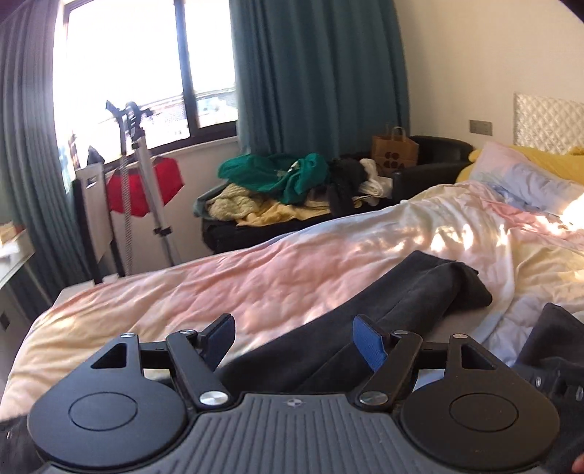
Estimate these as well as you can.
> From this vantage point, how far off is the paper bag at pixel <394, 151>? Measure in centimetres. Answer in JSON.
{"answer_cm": 152.2}
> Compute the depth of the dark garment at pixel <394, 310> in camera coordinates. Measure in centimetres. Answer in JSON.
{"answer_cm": 30.7}
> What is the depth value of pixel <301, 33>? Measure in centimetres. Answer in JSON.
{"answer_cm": 125.5}
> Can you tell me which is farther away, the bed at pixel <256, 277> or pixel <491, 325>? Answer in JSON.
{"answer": "bed at pixel <256, 277>"}
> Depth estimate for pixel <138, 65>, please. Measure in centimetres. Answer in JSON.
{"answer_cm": 119.6}
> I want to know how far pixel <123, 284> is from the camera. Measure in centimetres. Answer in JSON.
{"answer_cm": 43.9}
